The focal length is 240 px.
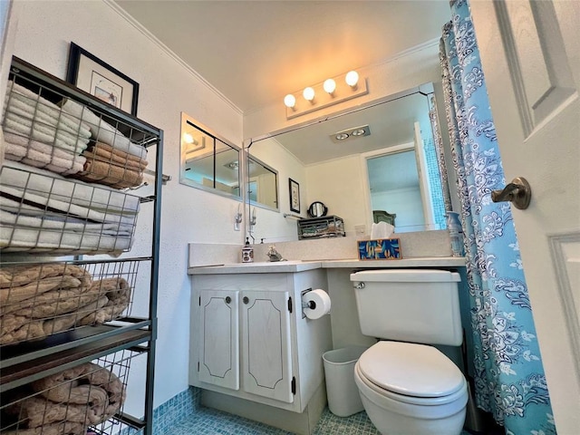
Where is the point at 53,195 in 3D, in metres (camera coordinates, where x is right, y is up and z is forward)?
(-0.60, 0.06, 0.61)

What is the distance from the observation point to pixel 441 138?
148 centimetres

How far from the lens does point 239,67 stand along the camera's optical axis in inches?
66.8

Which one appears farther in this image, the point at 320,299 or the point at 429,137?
the point at 429,137

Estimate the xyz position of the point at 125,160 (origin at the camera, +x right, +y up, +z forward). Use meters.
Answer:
(-0.54, 0.18, 0.78)

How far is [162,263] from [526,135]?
1487mm

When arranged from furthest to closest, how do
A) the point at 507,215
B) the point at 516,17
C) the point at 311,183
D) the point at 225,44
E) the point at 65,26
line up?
the point at 311,183 → the point at 225,44 → the point at 65,26 → the point at 507,215 → the point at 516,17

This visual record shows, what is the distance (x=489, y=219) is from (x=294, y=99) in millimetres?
1605

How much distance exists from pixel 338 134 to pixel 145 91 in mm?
1314

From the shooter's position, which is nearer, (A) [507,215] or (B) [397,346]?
(A) [507,215]

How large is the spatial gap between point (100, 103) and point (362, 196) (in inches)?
59.2

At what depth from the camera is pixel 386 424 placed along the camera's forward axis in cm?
86

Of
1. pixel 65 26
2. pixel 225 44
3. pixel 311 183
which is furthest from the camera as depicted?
pixel 311 183

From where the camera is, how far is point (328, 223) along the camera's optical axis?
1.82 m

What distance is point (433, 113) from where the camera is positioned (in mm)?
1537

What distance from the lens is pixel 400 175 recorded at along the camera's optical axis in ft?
5.42

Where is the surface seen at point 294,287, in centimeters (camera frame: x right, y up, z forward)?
(2, -35, 118)

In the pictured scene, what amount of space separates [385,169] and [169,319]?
1665mm

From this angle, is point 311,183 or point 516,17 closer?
point 516,17

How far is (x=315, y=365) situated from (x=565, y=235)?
4.05 feet

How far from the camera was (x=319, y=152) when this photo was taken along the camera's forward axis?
195 centimetres

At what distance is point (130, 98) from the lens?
1261 millimetres

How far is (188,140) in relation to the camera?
1618mm
